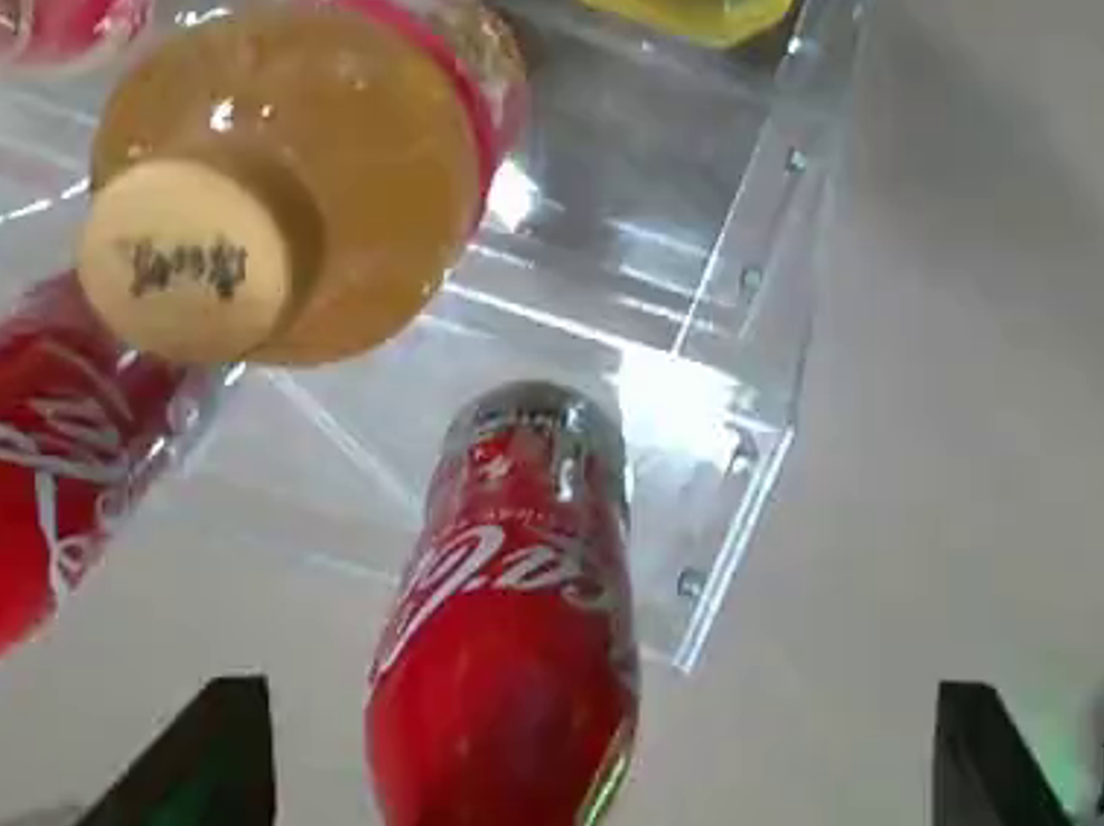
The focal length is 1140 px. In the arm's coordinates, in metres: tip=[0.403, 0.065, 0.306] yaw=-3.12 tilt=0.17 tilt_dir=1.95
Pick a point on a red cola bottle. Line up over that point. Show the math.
Red cola bottle: at (500, 696)
Going straight down, the gripper lands at: (615, 238)
Error right in the image: about -0.019 m
Error up in the image: about -0.020 m
Image right, in the arm's axes = (cos(yaw), sin(yaw)) = (cos(-3.12), sin(-3.12)) = (-1.000, -0.022)
Image up, in the arm's axes = (-sin(yaw), cos(yaw)) = (0.022, -1.000)
Move = error right * image right + error up * image up = -0.019 * (-1.000, -0.022) + (-0.020) * (0.022, -1.000) = (0.019, 0.020) m
New position = tip + move = (0.403, 0.065) + (0.019, 0.020) = (0.422, 0.085) m
Distance to move = sqrt(0.019^2 + 0.020^2) = 0.028 m
Lined up before the move (within 0.02 m)? 0.028 >= 0.02, so no
